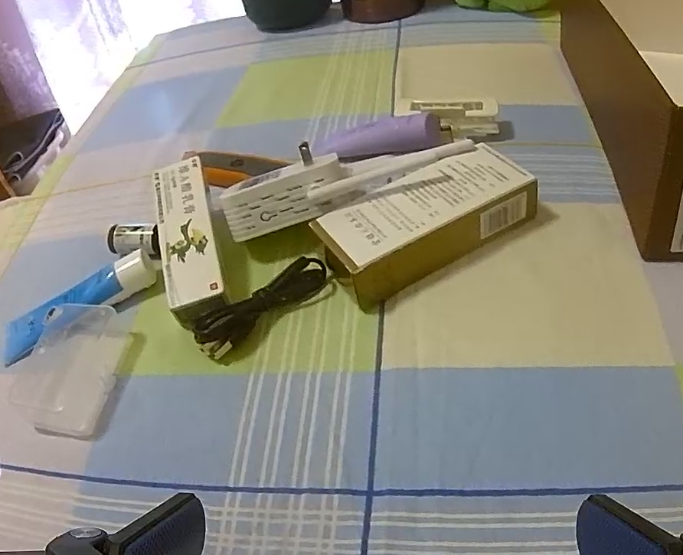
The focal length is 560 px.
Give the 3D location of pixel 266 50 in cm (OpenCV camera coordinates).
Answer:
(-9.8, -29.1, 68.7)

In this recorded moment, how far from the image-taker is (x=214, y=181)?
1.590ft

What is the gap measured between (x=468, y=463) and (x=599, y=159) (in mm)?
283

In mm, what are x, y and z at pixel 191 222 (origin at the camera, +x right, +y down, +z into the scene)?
(-104, -40, 390)

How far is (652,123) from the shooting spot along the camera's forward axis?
0.297m

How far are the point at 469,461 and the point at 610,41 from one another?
0.314 m

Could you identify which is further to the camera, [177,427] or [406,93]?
[406,93]

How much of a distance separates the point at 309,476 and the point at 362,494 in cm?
3.0

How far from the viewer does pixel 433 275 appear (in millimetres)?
366

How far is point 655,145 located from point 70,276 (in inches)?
17.36

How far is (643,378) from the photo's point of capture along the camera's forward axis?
28.3 cm

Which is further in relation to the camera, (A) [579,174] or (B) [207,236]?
(A) [579,174]

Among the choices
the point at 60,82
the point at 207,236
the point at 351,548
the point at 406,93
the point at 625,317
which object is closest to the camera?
the point at 351,548

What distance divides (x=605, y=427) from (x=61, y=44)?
201.8cm

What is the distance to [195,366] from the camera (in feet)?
1.152

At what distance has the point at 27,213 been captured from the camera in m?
0.535

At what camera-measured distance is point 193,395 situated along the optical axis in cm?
33.6

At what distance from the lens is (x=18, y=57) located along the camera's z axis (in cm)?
171.5

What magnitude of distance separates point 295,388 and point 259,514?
0.078 m

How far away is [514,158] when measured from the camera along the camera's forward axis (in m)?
0.441

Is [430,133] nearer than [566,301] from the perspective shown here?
No

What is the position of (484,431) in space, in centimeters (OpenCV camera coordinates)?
(7.4, 7.9, 28.2)

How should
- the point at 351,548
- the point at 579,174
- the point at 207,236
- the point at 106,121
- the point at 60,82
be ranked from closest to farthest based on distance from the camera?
the point at 351,548 < the point at 207,236 < the point at 579,174 < the point at 106,121 < the point at 60,82
